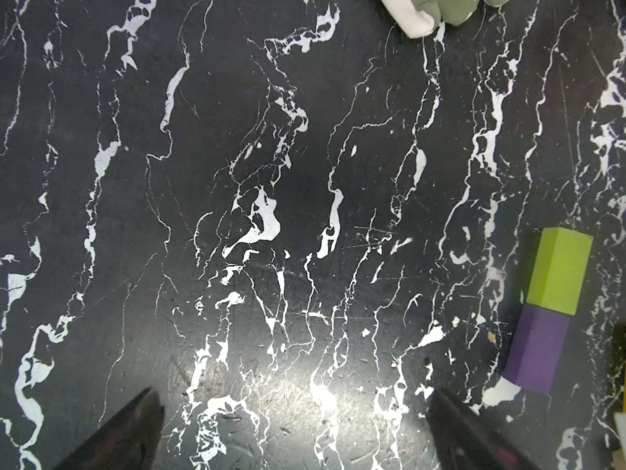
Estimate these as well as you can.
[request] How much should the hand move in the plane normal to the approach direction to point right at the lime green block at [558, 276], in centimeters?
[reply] right 20.0 and down 3.0
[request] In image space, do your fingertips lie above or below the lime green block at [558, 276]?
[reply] below
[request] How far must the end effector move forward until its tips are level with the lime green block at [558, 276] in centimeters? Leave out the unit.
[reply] 12.3
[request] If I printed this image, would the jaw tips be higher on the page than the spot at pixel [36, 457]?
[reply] yes
